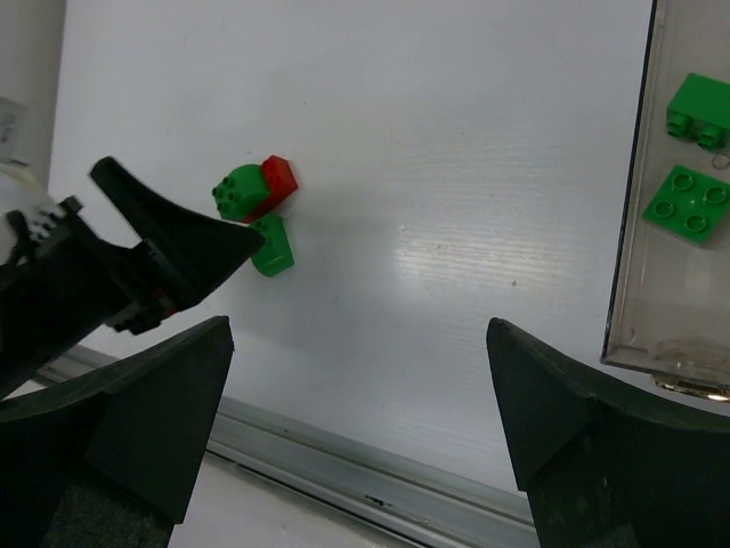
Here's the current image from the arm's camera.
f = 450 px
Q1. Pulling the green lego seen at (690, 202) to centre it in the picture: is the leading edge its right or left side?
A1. Left

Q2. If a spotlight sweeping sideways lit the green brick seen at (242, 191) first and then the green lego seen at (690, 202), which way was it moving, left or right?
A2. Right

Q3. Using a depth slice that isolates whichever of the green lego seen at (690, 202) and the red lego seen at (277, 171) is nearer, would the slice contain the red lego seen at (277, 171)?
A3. No

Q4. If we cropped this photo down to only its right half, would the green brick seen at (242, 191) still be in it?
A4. No

